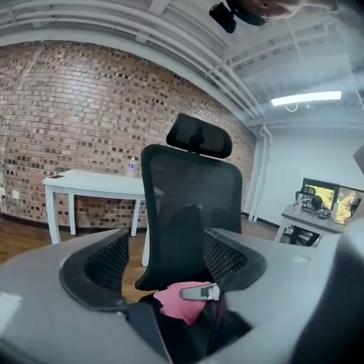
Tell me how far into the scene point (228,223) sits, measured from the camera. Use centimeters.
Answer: approx. 48.0 centimeters
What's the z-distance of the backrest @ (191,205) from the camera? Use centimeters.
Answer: approx. 41.9 centimeters
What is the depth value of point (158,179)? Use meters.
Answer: approx. 0.382 meters
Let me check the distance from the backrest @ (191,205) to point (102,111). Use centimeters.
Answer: approx. 128.8 centimeters
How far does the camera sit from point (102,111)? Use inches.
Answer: approx. 34.7 inches
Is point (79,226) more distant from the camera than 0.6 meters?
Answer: yes
